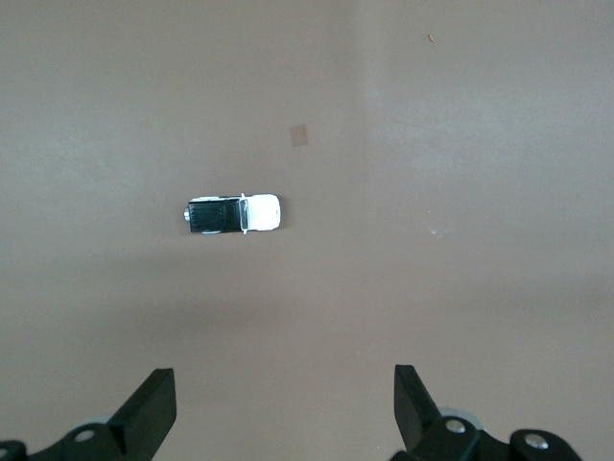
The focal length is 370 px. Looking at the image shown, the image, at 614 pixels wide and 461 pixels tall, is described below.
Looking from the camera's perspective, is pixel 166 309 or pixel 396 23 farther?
pixel 166 309

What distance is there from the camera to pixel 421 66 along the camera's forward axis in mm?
531

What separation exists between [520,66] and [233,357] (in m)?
0.610

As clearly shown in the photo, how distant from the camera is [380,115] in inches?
21.26

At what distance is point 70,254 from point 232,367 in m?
0.305

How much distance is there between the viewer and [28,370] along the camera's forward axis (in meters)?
0.589

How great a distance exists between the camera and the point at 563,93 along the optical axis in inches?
21.06

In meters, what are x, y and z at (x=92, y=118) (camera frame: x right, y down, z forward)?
(-0.320, -0.171, 0.543)

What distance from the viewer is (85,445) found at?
99 mm

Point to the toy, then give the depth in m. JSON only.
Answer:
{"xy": [234, 213], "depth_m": 0.521}

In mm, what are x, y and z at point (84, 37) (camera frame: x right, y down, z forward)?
(-323, -282, 529)

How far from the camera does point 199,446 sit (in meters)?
0.603

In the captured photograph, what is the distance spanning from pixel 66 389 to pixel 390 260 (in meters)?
0.556

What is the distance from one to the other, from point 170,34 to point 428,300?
1.793ft

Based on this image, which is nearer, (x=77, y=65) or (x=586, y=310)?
(x=77, y=65)

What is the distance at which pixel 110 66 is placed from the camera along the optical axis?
0.534m

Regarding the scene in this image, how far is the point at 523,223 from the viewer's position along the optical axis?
1.828 ft
